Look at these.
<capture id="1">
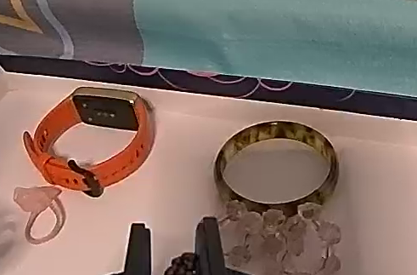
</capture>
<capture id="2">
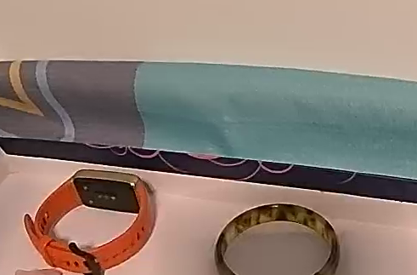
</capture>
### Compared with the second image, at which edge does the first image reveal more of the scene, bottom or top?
Bottom

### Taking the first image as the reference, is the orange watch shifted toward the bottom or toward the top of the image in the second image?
Toward the bottom

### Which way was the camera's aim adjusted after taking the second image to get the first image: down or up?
Down

